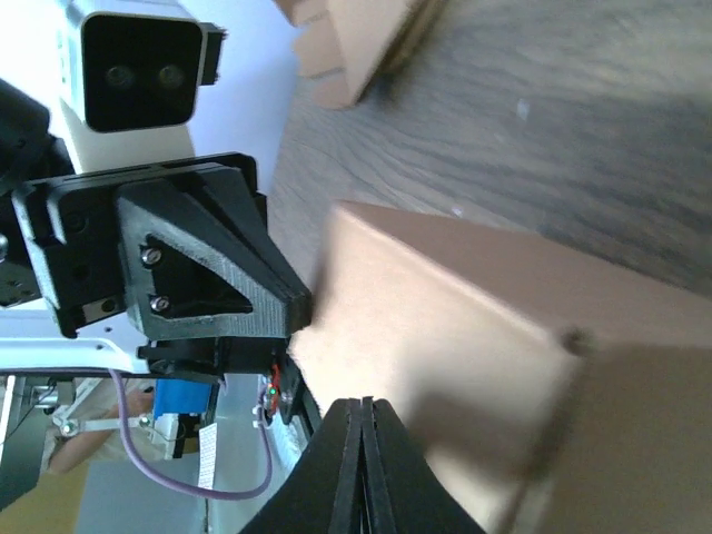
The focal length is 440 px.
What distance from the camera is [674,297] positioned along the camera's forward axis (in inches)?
4.73

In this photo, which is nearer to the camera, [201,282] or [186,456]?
[201,282]

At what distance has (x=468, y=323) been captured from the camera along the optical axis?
0.270ft

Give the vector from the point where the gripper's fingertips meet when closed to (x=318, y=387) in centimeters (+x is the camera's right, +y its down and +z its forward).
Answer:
(-1.3, 0.6, 5.0)

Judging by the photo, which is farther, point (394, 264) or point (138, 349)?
point (138, 349)

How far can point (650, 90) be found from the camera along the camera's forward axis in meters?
0.159

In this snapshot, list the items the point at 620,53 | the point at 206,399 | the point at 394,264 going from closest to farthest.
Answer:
the point at 394,264
the point at 620,53
the point at 206,399

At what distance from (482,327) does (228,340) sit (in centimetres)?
44.6

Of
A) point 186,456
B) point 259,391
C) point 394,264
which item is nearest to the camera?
point 394,264

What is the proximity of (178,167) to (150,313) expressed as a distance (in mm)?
65

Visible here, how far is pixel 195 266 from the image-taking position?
0.179 m

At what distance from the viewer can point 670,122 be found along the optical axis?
0.496 feet

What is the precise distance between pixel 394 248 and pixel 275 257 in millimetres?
59

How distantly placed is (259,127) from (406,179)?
1.540 ft

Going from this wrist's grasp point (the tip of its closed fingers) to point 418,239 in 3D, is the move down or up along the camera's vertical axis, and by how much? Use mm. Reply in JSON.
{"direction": "up", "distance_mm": 42}

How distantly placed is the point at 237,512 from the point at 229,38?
0.691 meters

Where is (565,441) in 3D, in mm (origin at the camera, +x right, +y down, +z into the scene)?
(32, 27, 66)

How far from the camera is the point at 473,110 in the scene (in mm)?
253

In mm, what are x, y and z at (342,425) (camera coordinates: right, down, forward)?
(-2, 29, 78)

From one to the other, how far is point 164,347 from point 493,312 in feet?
1.391

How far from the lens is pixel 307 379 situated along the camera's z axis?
0.508 ft

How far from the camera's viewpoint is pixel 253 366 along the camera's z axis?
1.642 feet

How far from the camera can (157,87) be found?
156 millimetres

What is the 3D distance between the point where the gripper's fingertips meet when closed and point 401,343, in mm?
21

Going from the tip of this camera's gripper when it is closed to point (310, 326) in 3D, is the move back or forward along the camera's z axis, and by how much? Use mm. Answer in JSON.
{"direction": "forward", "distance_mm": 60}

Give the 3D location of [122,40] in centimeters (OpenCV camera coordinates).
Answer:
(-7.4, -7.2, 13.7)

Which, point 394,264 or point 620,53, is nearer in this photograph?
point 394,264
